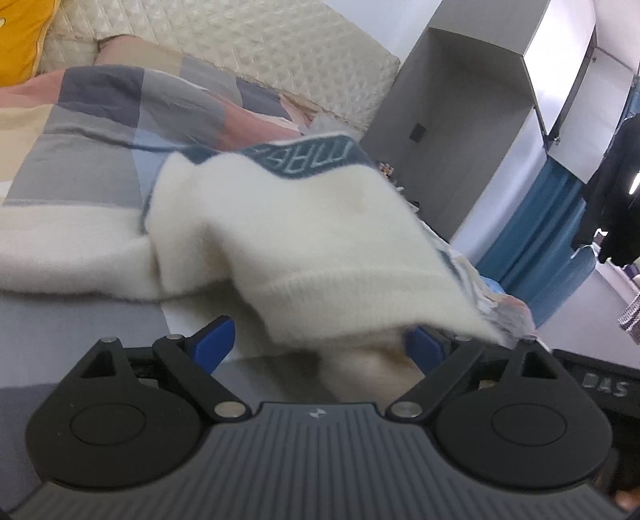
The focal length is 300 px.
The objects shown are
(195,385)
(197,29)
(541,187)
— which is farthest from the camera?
(541,187)

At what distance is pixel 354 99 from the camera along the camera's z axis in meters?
1.056

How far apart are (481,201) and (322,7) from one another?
1.080m

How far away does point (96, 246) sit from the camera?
185mm

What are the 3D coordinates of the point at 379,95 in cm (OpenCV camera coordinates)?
(23.4, -64.7, 110.9)

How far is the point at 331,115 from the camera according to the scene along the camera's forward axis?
104.6cm

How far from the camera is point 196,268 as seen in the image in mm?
204

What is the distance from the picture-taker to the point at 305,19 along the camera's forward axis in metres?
0.757

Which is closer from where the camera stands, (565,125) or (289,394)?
(289,394)

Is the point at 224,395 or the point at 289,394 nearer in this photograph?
the point at 224,395

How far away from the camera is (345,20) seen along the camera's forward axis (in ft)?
2.704

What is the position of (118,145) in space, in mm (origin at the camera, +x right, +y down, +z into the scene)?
(-325, -171, 379)

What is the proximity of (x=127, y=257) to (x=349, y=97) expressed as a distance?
41.62 inches

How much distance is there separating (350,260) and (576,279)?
146.6 centimetres

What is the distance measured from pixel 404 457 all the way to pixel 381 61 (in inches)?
50.02

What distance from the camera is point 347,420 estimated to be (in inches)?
2.30

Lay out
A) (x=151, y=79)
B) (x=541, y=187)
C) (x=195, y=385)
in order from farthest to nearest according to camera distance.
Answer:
(x=541, y=187) > (x=151, y=79) > (x=195, y=385)

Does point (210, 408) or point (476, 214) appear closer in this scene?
point (210, 408)

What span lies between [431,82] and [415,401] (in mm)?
1516

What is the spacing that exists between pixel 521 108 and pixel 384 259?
1426 mm

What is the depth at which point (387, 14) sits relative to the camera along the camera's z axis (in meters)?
0.953

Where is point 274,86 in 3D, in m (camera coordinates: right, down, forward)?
(-0.155, -0.532, 0.856)

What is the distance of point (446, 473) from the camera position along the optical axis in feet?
0.134
